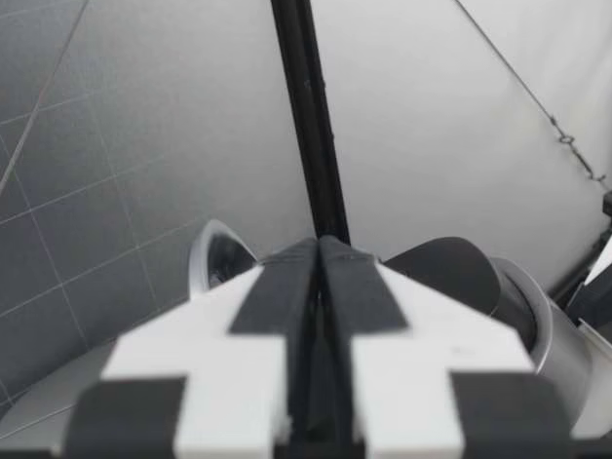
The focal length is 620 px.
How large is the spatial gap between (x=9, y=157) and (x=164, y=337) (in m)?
0.291

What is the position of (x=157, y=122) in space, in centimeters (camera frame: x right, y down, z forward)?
(-8.9, -6.4, 37.4)

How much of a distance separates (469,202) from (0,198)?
1.420 ft

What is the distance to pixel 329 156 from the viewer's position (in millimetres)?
465

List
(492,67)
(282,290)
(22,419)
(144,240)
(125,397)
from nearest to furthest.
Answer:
(125,397), (282,290), (22,419), (144,240), (492,67)

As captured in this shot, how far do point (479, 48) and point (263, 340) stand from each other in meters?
0.566

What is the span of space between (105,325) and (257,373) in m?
0.342

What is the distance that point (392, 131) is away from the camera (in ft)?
1.686

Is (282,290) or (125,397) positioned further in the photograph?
(282,290)

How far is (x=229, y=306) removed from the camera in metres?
0.079

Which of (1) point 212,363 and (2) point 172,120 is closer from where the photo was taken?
(1) point 212,363

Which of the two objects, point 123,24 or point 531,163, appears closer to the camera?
point 123,24

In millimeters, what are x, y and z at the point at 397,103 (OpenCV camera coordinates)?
(75, -104, 511)

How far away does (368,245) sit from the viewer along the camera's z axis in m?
0.522

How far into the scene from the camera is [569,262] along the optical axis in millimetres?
816

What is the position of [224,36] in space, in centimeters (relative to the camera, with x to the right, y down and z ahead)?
(-5.1, -12.2, 39.3)

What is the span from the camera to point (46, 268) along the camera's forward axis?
0.348m

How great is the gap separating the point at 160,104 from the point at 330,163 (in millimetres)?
144

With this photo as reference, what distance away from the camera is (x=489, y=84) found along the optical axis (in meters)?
0.600

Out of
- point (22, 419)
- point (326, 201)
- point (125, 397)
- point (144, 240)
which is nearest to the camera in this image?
point (125, 397)

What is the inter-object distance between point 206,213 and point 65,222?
0.093m

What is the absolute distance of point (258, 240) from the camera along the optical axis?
449 millimetres

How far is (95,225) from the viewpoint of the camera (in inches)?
14.23
